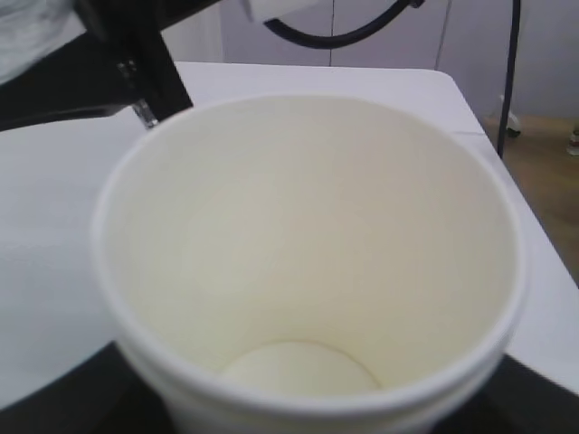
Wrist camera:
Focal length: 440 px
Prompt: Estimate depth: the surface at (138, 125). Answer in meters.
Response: 0.411

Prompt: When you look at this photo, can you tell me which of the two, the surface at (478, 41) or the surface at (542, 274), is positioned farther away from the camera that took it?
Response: surface at (478, 41)

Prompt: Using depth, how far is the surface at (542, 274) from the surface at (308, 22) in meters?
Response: 1.318

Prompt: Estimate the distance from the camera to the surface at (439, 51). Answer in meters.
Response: 1.462

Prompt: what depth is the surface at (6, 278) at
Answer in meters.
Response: 0.250

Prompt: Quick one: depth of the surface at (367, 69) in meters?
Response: 0.547

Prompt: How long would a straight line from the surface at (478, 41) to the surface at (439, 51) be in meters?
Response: 0.121

